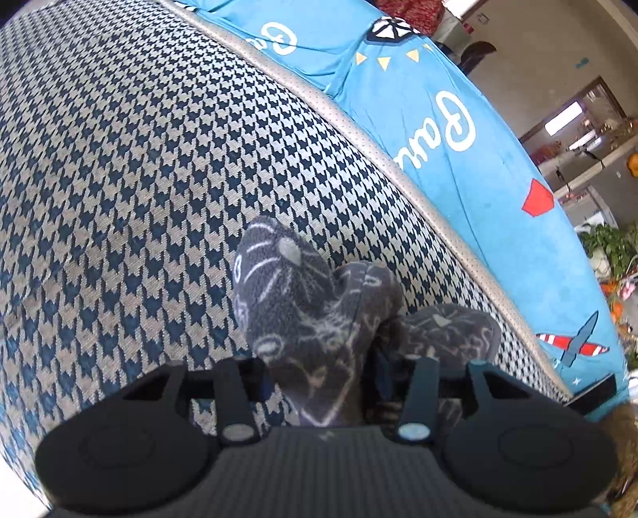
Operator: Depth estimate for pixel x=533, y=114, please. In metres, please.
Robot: ~2.781 m
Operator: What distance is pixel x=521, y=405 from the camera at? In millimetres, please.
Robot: ~61 mm
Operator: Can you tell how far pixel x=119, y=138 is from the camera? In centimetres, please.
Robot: ~21.6 cm
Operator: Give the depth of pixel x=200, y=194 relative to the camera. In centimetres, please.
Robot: ~24.3 cm
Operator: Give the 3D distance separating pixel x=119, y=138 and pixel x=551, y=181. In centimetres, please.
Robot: ~273.1 cm
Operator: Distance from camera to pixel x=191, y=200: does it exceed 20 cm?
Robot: Yes
